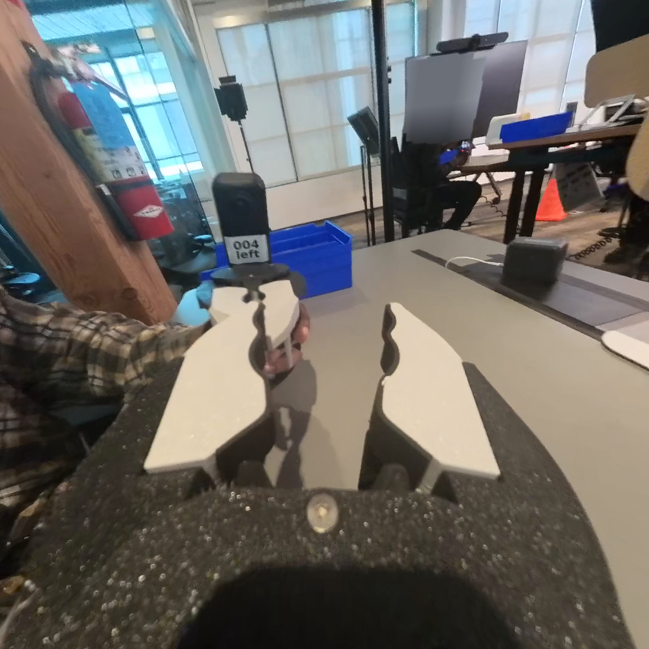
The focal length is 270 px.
Who is nearer to the camera, the blue bin at 316,252 or the spot at 108,59?

blue bin at 316,252

Camera-to-spot at 333,163 range, in m? Just the number.

4.727

Measure how far the blue bin at 316,252 and the spot at 465,250 are from each other. Measure in m. Just the number.

0.369

